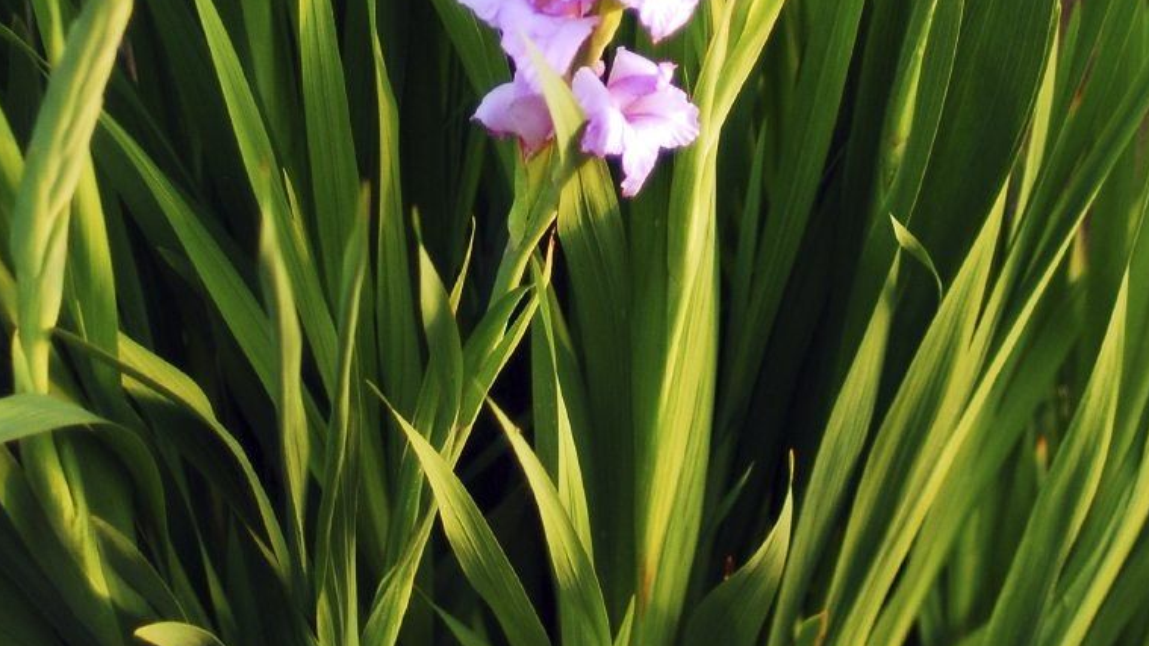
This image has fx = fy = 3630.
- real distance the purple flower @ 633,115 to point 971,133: 0.2 m
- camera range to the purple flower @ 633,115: 1.4 m
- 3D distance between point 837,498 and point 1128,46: 0.2 m
